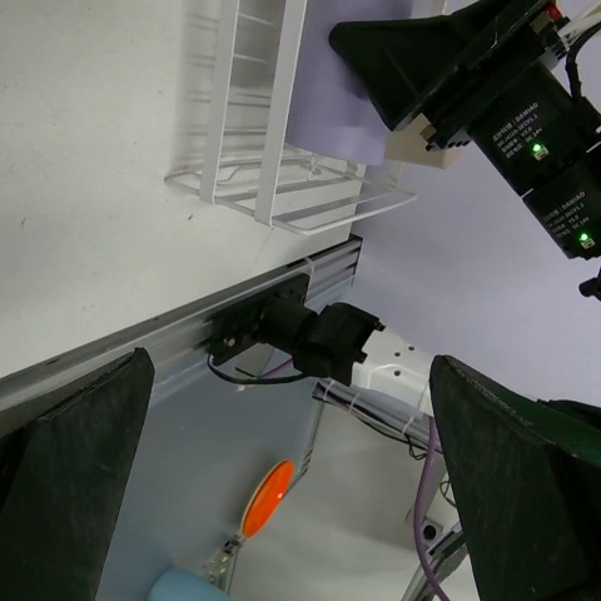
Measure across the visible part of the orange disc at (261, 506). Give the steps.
True span ≈ 15.3 cm
Edge pixels: (244, 536), (289, 461)
Span in pixels = √((289 − 244)² + (536 − 461)²) = 87 px
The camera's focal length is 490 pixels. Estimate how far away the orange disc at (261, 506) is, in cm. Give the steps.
Distance = focal length × true span / span in pixels = 490 × 15.3 / 87 = 86.2 cm
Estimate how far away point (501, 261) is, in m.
0.756
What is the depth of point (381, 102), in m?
0.294
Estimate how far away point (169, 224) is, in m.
0.426
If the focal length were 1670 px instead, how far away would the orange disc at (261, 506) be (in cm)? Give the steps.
Distance = focal length × true span / span in pixels = 1670 × 15.3 / 87 = 293.7 cm
